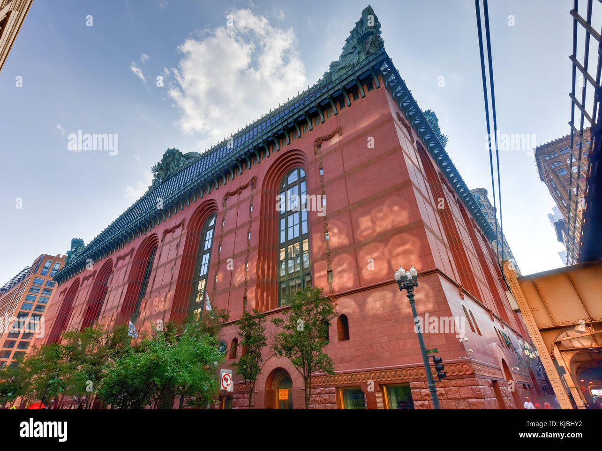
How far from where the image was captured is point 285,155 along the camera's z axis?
29839 mm

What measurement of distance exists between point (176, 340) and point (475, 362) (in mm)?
18568

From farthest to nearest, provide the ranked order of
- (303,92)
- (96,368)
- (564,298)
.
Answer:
(303,92) → (96,368) → (564,298)

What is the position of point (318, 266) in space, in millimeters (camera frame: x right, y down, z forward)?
(1243, 2913, 20736)

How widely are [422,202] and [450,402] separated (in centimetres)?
1185

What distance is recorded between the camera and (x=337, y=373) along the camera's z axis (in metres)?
16.5

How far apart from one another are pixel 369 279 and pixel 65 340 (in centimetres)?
5083

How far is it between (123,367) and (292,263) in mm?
13138

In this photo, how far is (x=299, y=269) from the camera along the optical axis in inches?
927

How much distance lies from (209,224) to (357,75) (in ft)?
76.6

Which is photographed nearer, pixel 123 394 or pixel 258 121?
pixel 123 394

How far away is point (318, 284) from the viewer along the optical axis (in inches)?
792

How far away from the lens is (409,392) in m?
14.6

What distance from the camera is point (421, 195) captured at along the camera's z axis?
67.4ft

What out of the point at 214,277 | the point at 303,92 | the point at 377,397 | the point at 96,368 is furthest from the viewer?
the point at 303,92

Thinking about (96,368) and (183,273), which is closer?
(96,368)

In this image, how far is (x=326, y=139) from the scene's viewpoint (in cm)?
2609

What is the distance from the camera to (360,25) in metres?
28.8

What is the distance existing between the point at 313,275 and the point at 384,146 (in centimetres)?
1081

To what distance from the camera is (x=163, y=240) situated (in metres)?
39.6

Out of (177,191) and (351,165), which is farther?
(177,191)

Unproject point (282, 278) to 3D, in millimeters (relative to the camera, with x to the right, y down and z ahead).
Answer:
(-1514, 4460, 24487)

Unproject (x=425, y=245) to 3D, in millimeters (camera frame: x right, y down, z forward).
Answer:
(7218, 1137, 17033)
